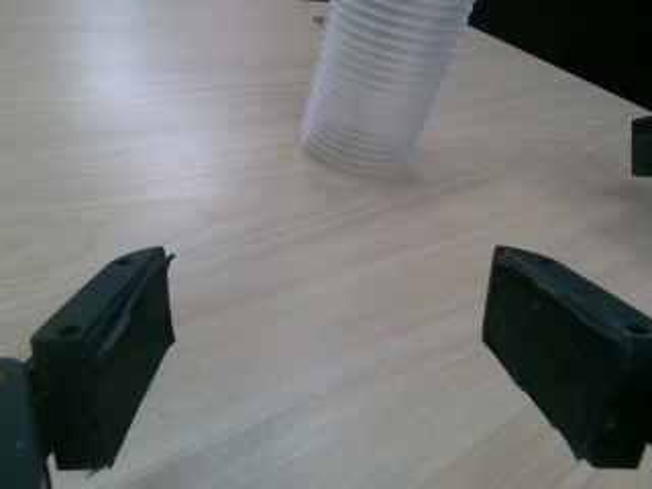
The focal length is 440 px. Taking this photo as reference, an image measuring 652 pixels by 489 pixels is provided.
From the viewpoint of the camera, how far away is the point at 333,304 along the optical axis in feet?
0.602

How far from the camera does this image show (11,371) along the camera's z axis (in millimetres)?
59

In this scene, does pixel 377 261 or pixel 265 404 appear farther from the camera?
pixel 377 261

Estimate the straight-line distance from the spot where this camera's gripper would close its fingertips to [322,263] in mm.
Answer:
86

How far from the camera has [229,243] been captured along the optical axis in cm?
19.4

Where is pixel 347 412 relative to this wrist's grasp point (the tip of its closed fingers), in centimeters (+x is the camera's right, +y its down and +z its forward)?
(0.8, 4.9, 3.5)

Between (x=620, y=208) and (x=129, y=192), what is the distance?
308 millimetres

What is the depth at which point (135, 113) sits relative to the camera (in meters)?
0.257

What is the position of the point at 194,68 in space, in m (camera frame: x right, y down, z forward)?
(-0.099, -0.132, 0.324)

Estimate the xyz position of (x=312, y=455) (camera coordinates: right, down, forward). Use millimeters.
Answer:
(-4, 65, 135)

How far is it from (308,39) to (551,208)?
0.908 feet

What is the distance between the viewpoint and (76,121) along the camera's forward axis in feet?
0.775

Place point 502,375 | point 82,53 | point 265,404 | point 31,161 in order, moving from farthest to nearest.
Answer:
1. point 82,53
2. point 31,161
3. point 502,375
4. point 265,404

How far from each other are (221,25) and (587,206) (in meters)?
0.342

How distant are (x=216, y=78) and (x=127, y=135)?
0.106m

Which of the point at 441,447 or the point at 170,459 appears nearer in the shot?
the point at 170,459

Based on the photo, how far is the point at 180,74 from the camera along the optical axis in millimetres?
310

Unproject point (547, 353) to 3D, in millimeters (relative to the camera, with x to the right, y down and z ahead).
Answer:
(40, 20, 85)

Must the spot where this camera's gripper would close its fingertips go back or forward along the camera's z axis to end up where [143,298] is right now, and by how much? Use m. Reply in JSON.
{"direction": "back", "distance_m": 0.033}

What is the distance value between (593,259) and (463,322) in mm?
111

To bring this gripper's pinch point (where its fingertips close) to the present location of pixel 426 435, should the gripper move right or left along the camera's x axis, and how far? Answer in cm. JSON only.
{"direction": "right", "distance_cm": 3.4}

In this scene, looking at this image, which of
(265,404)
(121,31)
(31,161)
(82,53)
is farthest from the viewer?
(121,31)

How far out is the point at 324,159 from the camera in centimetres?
26.0

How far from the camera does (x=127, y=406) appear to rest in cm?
7.4

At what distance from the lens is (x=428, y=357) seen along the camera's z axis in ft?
0.577

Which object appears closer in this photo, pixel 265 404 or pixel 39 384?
pixel 39 384

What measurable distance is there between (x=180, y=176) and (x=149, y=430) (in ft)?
0.437
